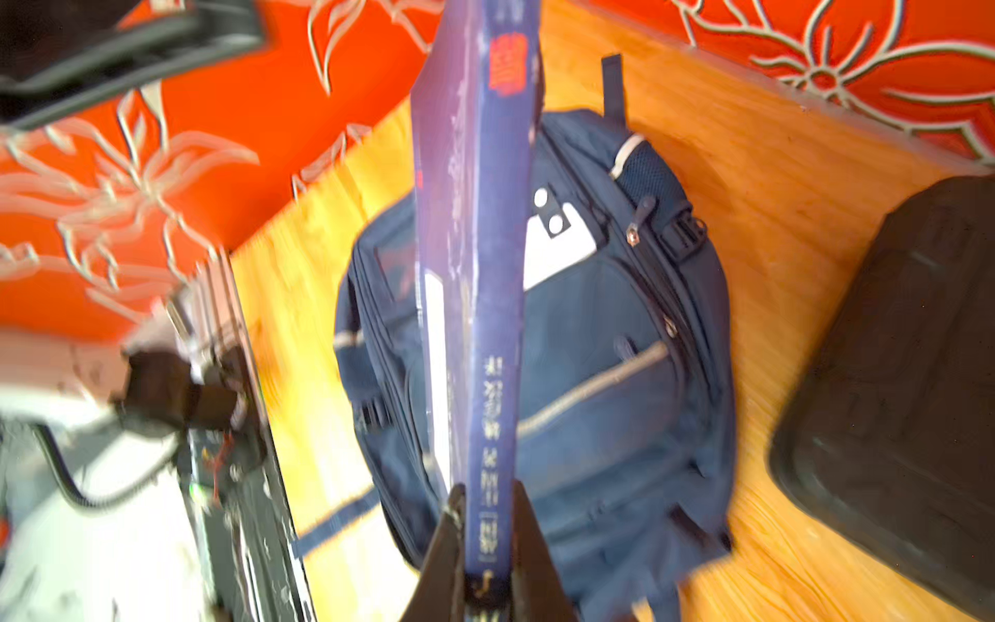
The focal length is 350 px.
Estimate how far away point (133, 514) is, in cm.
48.9
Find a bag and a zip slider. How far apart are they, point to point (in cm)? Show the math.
Bag: pixel (627, 426), depth: about 26.0 cm
Zip slider: pixel (648, 203), depth: about 32.4 cm
Gap across the image: about 17.8 cm
Depth gap = 32.4 - 26.0 = 6.4 cm
Total distance = sqrt(gap across the image^2 + depth gap^2) = sqrt(17.8^2 + 6.4^2) = 18.9 cm
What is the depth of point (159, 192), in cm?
55.6
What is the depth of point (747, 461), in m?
0.281
